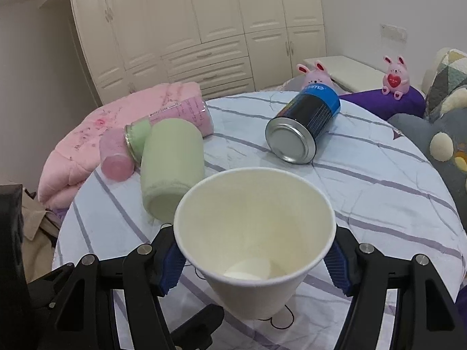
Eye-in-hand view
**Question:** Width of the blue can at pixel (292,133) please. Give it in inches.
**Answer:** 2.1 inches

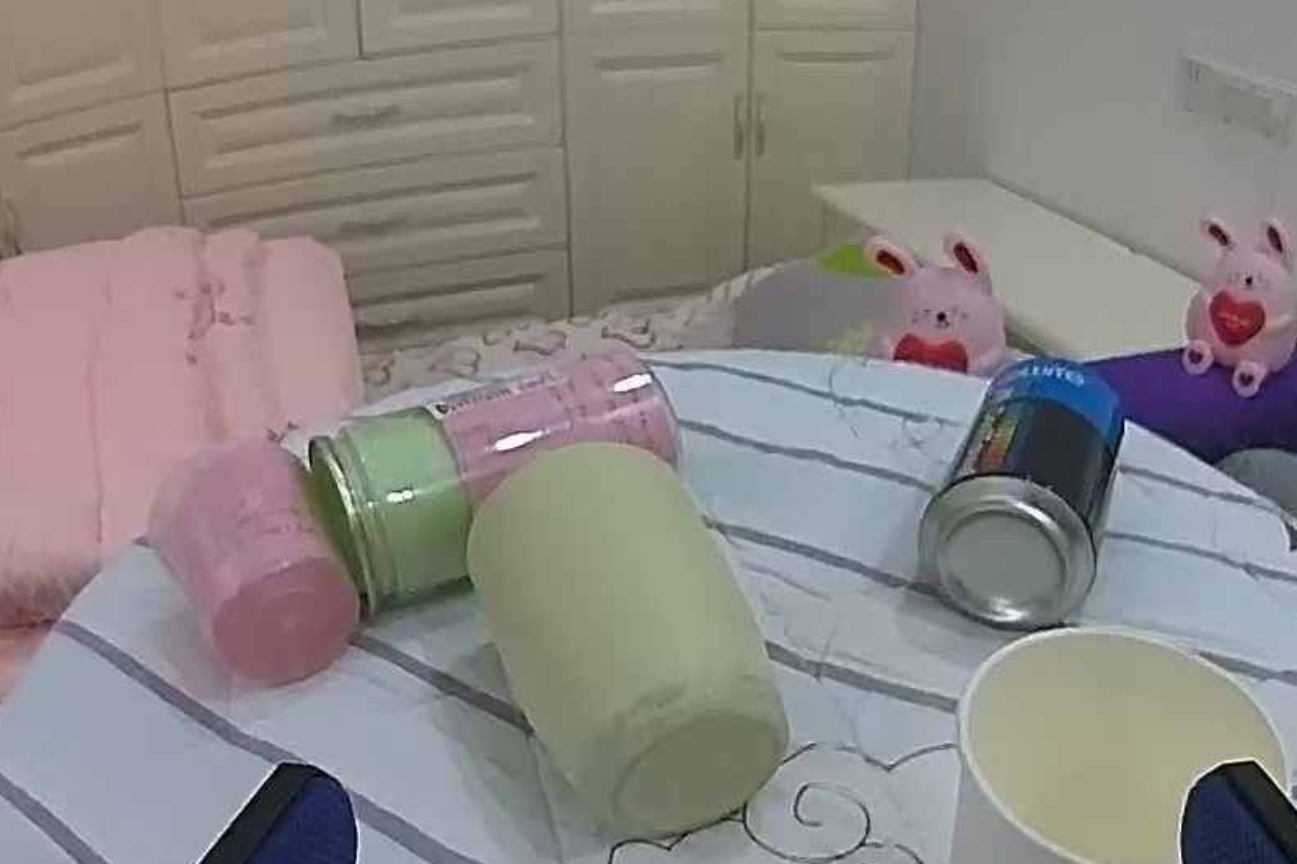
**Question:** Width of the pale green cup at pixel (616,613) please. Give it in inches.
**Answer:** 2.7 inches

